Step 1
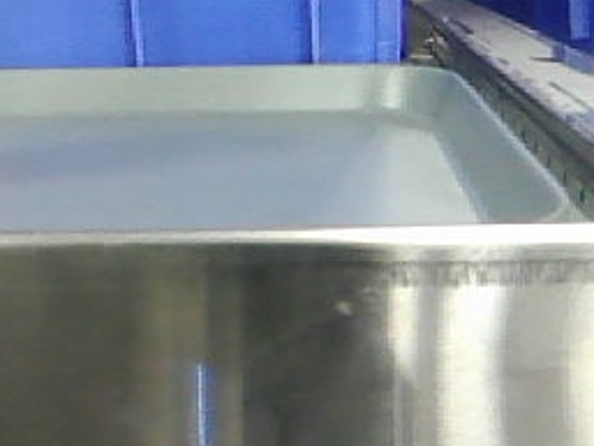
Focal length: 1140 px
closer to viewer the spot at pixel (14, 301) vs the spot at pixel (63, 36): the spot at pixel (14, 301)
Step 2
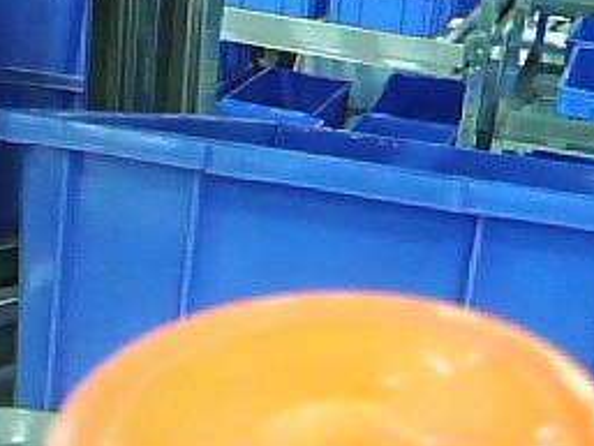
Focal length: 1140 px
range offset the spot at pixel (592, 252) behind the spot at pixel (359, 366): 42.4 centimetres
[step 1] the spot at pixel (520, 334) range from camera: 19.0 centimetres
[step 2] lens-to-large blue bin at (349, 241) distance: 55.0 centimetres
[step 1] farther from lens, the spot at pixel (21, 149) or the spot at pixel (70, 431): the spot at pixel (21, 149)
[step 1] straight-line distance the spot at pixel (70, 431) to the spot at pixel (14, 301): 2.5 centimetres
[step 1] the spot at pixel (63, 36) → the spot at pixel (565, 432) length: 30.9 centimetres
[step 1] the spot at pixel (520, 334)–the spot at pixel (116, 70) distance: 27.7 centimetres
